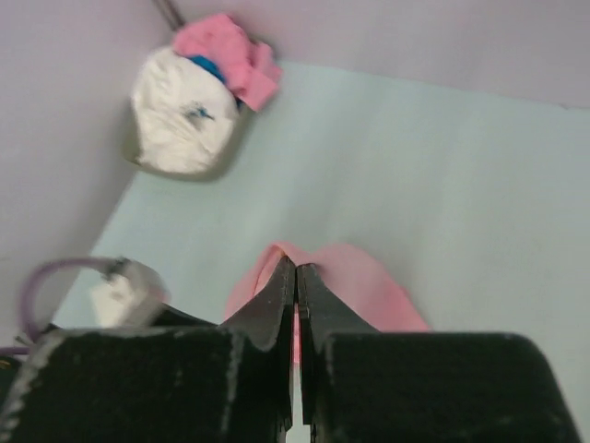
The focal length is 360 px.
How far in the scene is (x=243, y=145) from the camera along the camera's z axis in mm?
745

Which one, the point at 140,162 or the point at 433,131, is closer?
the point at 433,131

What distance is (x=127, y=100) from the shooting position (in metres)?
0.780

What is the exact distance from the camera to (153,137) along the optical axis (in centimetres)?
74.7

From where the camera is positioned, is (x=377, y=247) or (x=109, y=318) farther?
(x=377, y=247)

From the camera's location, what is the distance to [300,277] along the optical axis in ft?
0.387

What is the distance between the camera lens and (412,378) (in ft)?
0.104

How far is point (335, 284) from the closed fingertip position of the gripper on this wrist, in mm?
442

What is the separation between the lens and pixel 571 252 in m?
0.531

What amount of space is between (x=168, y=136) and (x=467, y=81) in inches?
23.06

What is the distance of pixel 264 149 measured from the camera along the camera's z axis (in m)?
0.730

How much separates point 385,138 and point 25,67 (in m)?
0.629

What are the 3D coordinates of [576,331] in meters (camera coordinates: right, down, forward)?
(0.386, 0.149, 0.495)

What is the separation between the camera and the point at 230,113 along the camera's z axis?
27.68 inches

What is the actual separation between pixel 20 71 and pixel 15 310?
445 mm

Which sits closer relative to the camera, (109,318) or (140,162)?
(109,318)

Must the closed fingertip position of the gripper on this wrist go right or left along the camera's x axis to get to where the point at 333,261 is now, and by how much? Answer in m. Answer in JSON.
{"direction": "right", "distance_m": 0.057}

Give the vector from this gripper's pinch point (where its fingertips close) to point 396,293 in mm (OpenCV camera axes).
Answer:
(153, 92, 411)

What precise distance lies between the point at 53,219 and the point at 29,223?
0.046 m

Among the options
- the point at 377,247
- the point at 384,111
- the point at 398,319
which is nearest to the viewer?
the point at 398,319

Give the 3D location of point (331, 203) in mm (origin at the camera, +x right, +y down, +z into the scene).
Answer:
(58, -37, 652)

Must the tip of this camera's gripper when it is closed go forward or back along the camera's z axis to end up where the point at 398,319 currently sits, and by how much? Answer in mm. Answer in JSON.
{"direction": "forward", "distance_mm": 397}

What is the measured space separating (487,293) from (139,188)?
2.270 ft

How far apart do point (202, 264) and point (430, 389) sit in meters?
0.670

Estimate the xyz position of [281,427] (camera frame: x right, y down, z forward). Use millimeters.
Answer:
(-4, 45, 80)

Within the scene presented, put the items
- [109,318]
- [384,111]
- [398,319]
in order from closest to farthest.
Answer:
[109,318] → [398,319] → [384,111]

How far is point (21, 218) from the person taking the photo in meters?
0.657
